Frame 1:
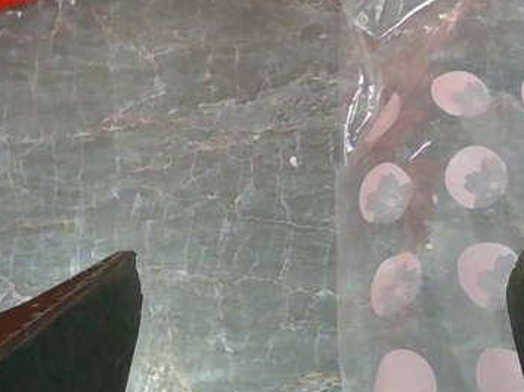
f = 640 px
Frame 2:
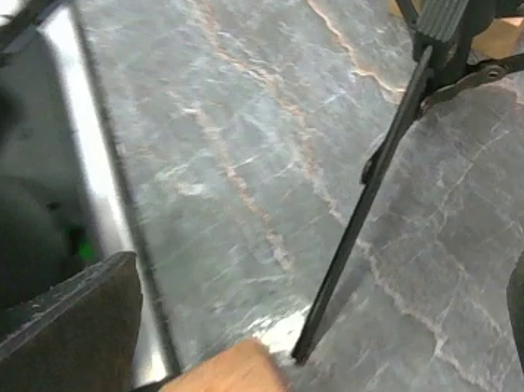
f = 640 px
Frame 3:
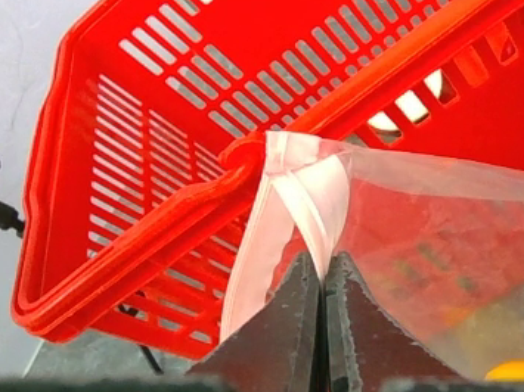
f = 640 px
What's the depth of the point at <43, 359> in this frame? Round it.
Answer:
77 cm
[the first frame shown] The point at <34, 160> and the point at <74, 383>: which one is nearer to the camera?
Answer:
the point at <74, 383>
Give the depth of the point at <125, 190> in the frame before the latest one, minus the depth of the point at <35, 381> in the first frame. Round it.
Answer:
13 cm
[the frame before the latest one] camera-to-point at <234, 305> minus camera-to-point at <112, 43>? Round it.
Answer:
-4 cm
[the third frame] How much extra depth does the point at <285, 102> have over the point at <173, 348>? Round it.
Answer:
24 cm
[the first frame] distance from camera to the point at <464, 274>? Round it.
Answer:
23 cm
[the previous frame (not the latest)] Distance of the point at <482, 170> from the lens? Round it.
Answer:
22 cm
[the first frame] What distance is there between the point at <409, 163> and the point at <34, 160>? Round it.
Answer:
20 cm
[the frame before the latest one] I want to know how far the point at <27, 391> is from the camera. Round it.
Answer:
10 cm
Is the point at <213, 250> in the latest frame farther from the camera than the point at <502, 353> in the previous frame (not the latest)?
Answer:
yes
